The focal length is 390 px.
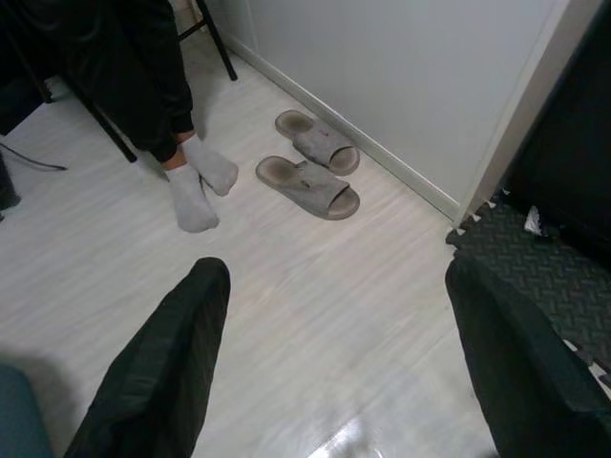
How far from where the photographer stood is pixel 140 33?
2.494ft

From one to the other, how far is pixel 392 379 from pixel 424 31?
613 mm

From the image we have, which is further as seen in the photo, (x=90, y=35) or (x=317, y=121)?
(x=317, y=121)

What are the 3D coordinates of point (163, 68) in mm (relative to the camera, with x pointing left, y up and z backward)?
(314, 346, -833)

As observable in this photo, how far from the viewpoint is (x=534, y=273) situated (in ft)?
2.63

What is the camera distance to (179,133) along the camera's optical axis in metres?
0.95

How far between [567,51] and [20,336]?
114.4cm

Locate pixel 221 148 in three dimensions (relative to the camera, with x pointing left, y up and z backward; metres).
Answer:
(0.241, 0.222, -1.071)

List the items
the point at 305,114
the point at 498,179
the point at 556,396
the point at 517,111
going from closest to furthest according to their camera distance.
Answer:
the point at 556,396 < the point at 517,111 < the point at 498,179 < the point at 305,114

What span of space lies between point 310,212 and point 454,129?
37.5cm

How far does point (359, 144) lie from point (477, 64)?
428mm

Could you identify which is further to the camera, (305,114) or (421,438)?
(305,114)

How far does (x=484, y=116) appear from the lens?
64.9 centimetres

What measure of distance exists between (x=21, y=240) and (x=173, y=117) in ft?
1.60

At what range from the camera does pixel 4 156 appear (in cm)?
111.6

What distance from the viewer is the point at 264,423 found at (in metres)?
0.70

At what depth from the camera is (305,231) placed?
913mm

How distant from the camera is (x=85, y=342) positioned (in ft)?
2.68

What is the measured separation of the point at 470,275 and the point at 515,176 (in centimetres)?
83.2

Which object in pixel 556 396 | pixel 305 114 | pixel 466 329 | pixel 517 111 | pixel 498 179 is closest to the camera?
pixel 556 396

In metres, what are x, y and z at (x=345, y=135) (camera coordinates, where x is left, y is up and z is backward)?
(-0.093, 0.249, -1.029)

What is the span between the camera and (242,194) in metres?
0.98

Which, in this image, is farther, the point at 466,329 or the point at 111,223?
the point at 111,223
